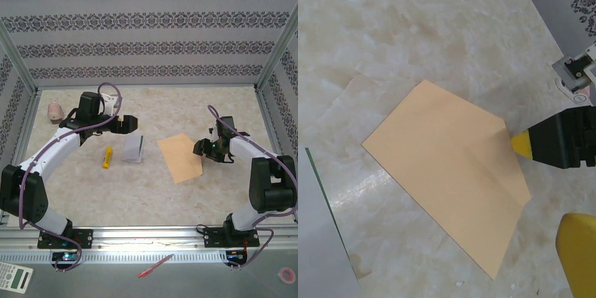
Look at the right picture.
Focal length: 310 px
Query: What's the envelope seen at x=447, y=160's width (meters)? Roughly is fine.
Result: ~0.22 m.
